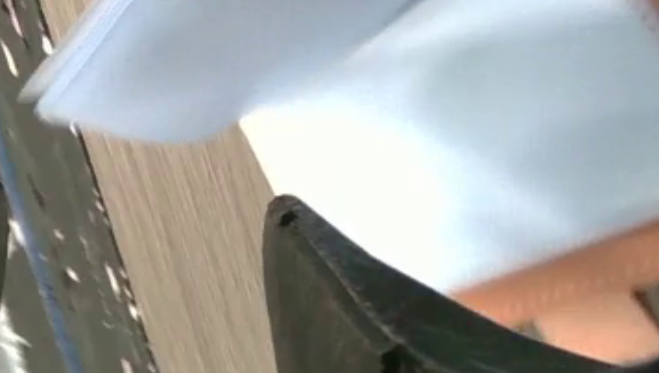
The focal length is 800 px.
depth to pixel <371, 154>: 6.9 in
depth to pixel <71, 87>: 5.8 in
pixel <233, 211> distance from viewpoint: 9.1 in
pixel <525, 91> distance from viewpoint: 5.9 in
shallower of pixel <227, 222> and pixel <600, 192>: Pixel <600, 192>
depth to pixel <135, 34>: 5.4 in
